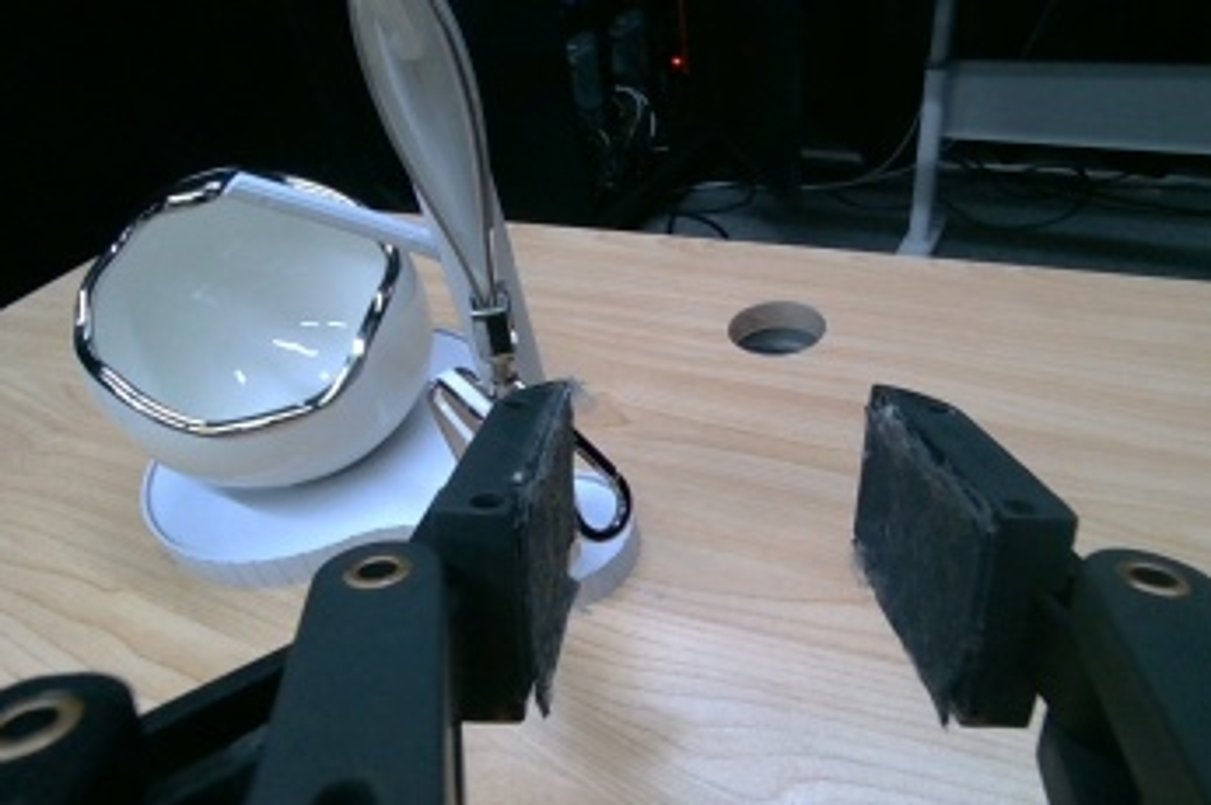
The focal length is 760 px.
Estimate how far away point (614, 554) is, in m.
0.277
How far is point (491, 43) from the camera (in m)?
1.559
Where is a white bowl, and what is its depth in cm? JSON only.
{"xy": [253, 316], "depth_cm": 34.9}
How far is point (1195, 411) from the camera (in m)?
0.312
